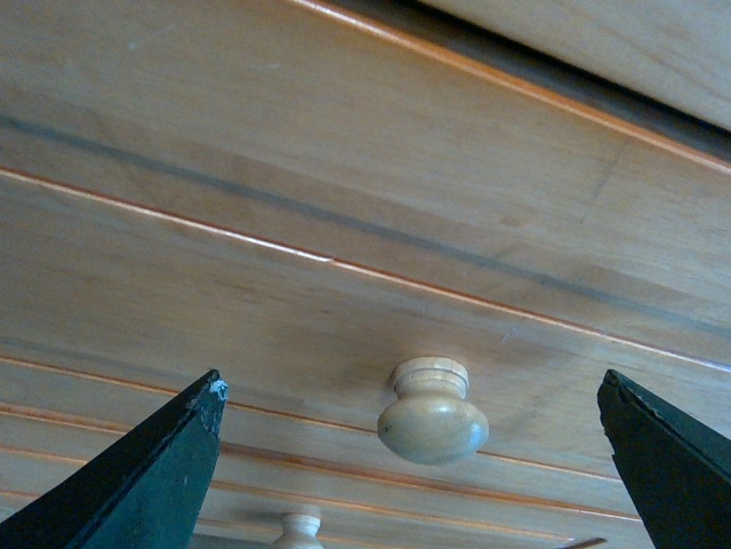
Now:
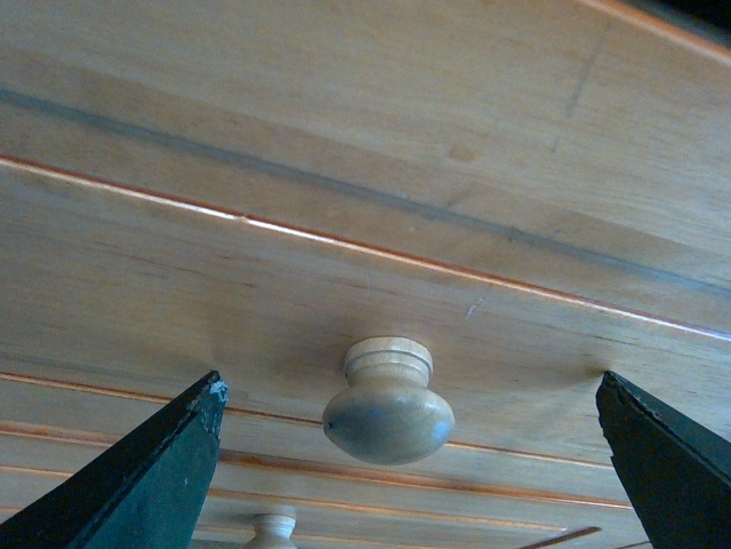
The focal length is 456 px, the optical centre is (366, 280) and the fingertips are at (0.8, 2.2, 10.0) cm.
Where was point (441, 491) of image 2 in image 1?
[459, 496]
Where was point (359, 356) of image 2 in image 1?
[409, 372]
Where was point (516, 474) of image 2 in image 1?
[530, 482]
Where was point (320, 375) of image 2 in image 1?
[370, 387]
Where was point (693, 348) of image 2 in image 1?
[692, 375]
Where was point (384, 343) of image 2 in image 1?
[430, 362]
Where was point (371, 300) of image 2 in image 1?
[424, 326]
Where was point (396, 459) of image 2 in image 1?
[440, 460]
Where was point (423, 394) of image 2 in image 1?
[465, 405]
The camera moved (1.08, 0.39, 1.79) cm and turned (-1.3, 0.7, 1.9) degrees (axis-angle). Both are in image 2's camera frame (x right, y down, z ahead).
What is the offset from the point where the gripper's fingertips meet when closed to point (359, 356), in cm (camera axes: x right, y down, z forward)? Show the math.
Match in image 1: (409, 372)
Lens distortion: small
With the camera's turn undone = (409, 372) rotated by (1.3, -0.7, -1.9) degrees = (406, 360)
Shift in x = 406 - 359 = 47 px
Pixels from centre = 406 - 366 = 40 px
Depth = (focal length * move right - pixels from centre * move ahead) / shift = (456 * 1.08 - 40 * 1.79) / 47 = (492.48 - 71.6) / 47 = 420.88 / 47 = 9.0 cm
Right of the camera = (x - centre x) * depth / focal length = (359 - 366) * 9.0 / 456 = -0.1 cm
Down from the camera = (y - centre y) * depth / focal length = (356 - 280) * 9.0 / 456 = 1.5 cm
Offset = (right, down, depth) - fingertips = (-0.1, 1.5, 9.0) - (0.8, 2.2, 10.0) = (-0.9, -0.7, -1.0) cm
Is that point where the fingertips would close? maybe
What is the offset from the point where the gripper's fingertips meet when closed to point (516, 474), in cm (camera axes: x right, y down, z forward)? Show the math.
Match in image 1: (530, 482)
Lens distortion: small
With the camera's turn undone = (530, 482) rotated by (1.3, -0.7, -1.9) degrees = (529, 464)
Shift in x = 529 - 516 = 13 px
Pixels from centre = 529 - 366 = 163 px
Depth = (focal length * move right - pixels from centre * move ahead) / shift = (456 * 1.08 - 163 * 1.79) / 13 = (492.48 - 291.77) / 13 = 200.71 / 13 = 15.4 cm
Right of the camera = (x - centre x) * depth / focal length = (516 - 366) * 15.4 / 456 = 5.1 cm
Down from the camera = (y - centre y) * depth / focal length = (474 - 280) * 15.4 / 456 = 6.6 cm
Offset = (right, down, depth) - fingertips = (5.1, 6.6, 15.4) - (0.8, 2.2, 10.0) = (4.3, 4.4, 5.4) cm
Is that point where the fingertips would close? no
